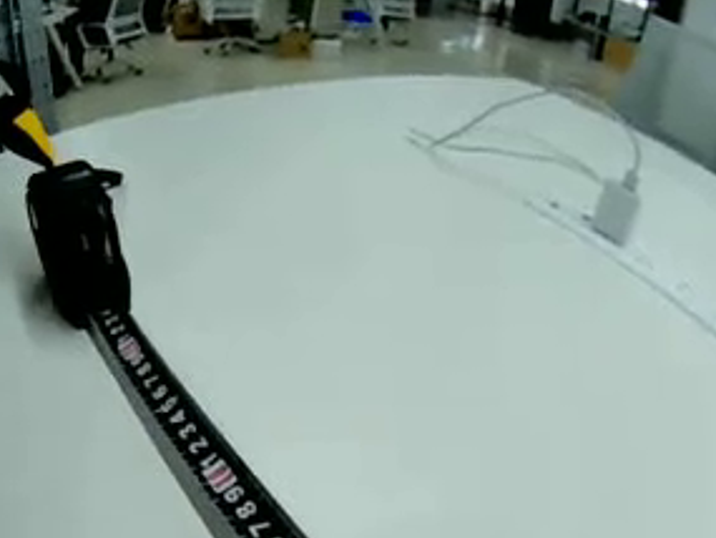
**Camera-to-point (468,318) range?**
0.321 m

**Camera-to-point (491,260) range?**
0.382 m

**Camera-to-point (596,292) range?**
0.370 m

